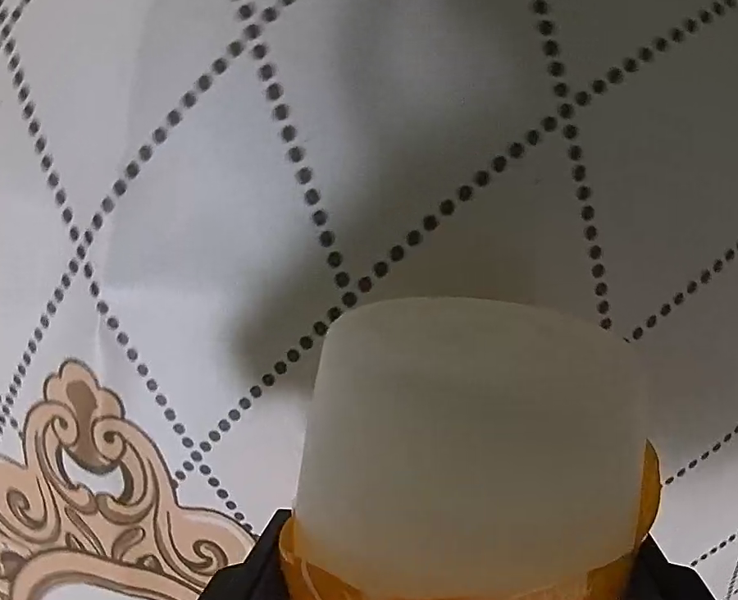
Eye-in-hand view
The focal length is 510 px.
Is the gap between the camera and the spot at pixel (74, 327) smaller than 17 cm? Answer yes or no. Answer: Yes
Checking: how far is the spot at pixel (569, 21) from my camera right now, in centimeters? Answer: About 9.5 cm
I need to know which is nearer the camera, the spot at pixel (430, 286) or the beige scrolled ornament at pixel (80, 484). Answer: The spot at pixel (430, 286)
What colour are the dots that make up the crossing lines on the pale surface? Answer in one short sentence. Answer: The dots are dark grey.
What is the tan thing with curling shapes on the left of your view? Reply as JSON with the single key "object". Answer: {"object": "ornate scrolled decoration"}
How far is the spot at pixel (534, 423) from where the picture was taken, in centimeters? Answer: About 7.7 cm
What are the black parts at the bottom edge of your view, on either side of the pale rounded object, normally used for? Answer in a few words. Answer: Gripping and holding objects
